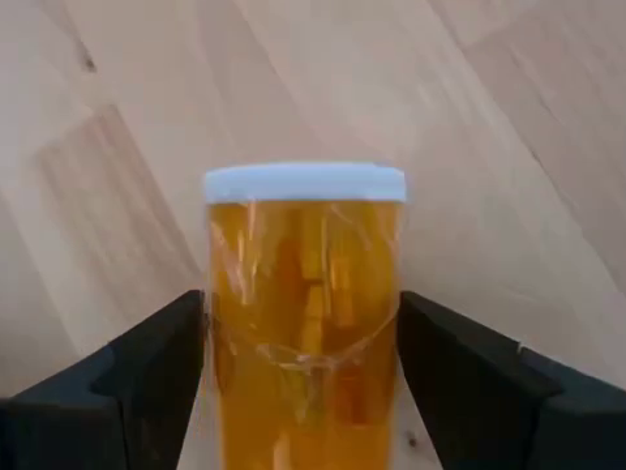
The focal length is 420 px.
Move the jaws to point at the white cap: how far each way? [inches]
0.1 inches to the left and 1.4 inches up
